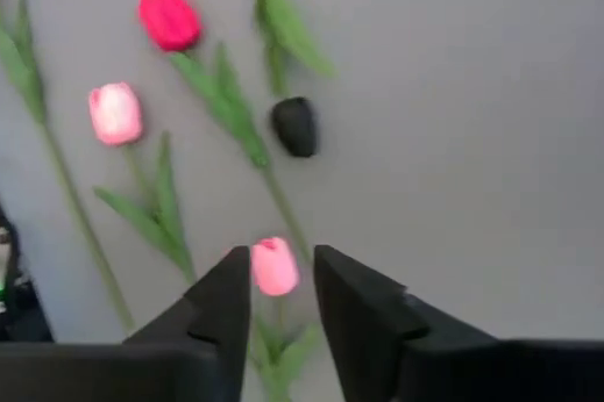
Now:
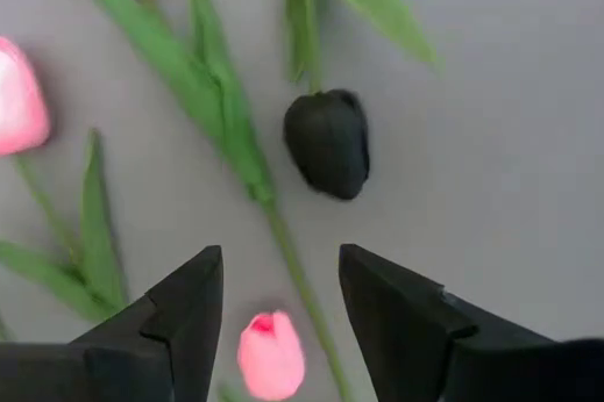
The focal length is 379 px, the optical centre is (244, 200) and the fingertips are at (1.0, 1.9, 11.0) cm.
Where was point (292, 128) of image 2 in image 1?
[272, 118]
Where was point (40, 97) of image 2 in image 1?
[139, 113]
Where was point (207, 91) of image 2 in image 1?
[226, 105]
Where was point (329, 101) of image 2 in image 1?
[290, 101]
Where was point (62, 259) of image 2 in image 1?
[147, 208]
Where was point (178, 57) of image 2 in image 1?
[211, 88]
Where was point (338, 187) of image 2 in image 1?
[300, 148]
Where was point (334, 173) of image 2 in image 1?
[297, 140]
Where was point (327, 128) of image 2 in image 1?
[290, 115]
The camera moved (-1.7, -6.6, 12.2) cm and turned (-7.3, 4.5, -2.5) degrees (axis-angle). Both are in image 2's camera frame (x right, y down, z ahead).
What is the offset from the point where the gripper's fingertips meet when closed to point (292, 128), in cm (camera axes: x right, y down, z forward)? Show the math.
In image 1: (272, 118)
Lens distortion: small
With the camera's turn undone = (272, 118) rotated by (7.3, -4.5, 2.5) degrees = (247, 67)
Shift in y = 67 − 128 = -61 px
Pixels from centre = 67 − 200 = -133 px
Depth = (focal length × move down − pixels from centre × move ahead) ÷ shift = (379 × (-6.6) − (-133) × 12.2) ÷ (-61) = (-2501.4 − (-1622.6)) ÷ (-61) = -878.8 ÷ (-61) = 14.4 cm
Right of the camera = (x − centre x) × depth ÷ focal length = (292 − 244) × 14.4 ÷ 379 = 1.8 cm
Down from the camera = (y − centre y) × depth ÷ focal length = (128 − 200) × 14.4 ÷ 379 = -2.7 cm
Offset = (right, down, depth) − fingertips = (1.8, -2.7, 14.4) − (1.0, 1.9, 11.0) = (0.8, -4.6, 3.4) cm
Between the fingers? no
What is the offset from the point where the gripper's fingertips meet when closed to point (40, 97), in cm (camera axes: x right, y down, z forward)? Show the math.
In image 1: (139, 113)
Lens distortion: small
With the camera's turn undone = (139, 113) rotated by (7.3, -4.5, 2.5) degrees = (106, 52)
Shift in x = 106 − 40 = 66 px
Pixels from centre = 106 − 244 = -138 px
Depth = (focal length × move right − pixels from centre × move ahead) ÷ shift = (379 × (-1.7) − (-138) × 12.2) ÷ 66 = (-644.3 − (-1683.6)) ÷ 66 = 1039.3 ÷ 66 = 15.7 cm
Right of the camera = (x − centre x) × depth ÷ focal length = (40 − 244) × 15.7 ÷ 379 = -8.5 cm
Down from the camera = (y − centre y) × depth ÷ focal length = (97 − 200) × 15.7 ÷ 379 = -4.3 cm
Offset = (right, down, depth) − fingertips = (-8.5, -4.3, 15.7) − (1.0, 1.9, 11.0) = (-9.5, -6.2, 4.7) cm
Between the fingers? no
